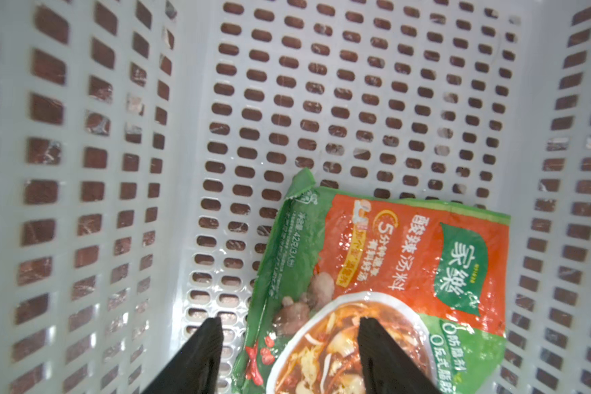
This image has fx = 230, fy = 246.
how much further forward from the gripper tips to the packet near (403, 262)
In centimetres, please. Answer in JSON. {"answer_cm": 4.2}
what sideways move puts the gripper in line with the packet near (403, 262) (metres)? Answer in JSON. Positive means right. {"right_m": 0.066}
